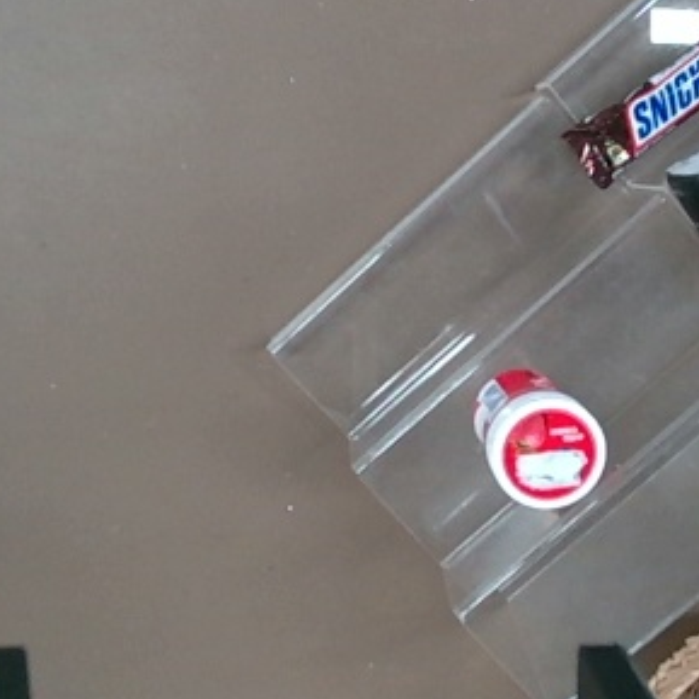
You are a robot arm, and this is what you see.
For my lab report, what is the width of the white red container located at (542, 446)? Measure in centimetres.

4.7

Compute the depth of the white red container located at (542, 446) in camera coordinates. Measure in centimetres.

40.7

